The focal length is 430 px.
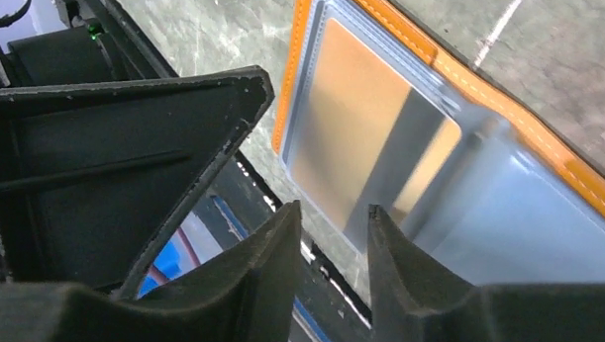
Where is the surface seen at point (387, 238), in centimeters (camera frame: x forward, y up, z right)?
(10.5, -1.7, 2.1)

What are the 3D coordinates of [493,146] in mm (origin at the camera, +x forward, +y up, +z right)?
(105, 6, 49)

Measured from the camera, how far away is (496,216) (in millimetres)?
114

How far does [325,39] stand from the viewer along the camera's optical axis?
138 mm

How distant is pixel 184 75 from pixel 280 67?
113 mm

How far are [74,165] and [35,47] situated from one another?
225 mm

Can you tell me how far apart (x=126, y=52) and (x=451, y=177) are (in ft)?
0.89

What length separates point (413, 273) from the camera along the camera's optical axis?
0.272ft

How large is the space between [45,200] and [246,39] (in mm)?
109

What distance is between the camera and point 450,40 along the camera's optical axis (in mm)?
113

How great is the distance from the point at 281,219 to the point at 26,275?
0.220 feet

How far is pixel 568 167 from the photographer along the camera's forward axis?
0.10m

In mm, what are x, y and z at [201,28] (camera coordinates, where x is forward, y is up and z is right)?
(229, 75, -52)

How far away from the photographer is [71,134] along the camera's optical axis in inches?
5.15

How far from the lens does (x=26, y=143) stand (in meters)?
0.13

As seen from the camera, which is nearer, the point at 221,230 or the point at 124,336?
the point at 124,336

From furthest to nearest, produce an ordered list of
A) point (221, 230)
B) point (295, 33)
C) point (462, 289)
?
point (221, 230), point (295, 33), point (462, 289)

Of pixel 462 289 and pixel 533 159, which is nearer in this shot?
pixel 462 289

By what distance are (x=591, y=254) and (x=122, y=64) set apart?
32.0 centimetres

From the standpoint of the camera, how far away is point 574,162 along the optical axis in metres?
0.10

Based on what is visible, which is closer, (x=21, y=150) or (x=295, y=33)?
(x=21, y=150)

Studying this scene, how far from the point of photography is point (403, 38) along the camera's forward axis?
117 mm

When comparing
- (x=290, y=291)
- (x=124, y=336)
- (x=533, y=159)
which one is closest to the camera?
(x=124, y=336)
